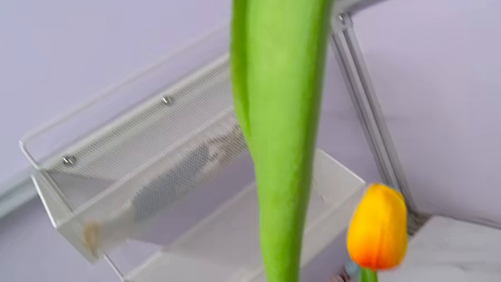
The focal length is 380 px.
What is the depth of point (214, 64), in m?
0.536
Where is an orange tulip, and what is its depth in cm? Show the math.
Position in the image: (379, 223)
Endpoints: (351, 221), (407, 233)
Span in the image = √((407 - 351)² + (233 - 221)²) = 57 px
Real span ≈ 3.0 cm
Distance from the camera = focal length × real span / span in the image = 380 × 3.0 / 57 = 20.0 cm
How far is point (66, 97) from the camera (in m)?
0.477
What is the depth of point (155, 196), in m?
0.410
